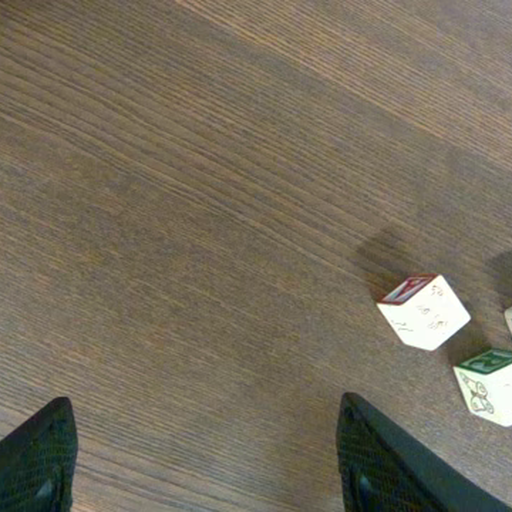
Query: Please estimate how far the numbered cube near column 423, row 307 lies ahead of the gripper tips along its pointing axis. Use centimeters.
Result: 14.1 centimeters
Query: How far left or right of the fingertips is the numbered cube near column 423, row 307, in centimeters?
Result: 11.6 centimeters to the right
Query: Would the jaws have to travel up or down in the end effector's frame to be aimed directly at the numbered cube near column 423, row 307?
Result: down
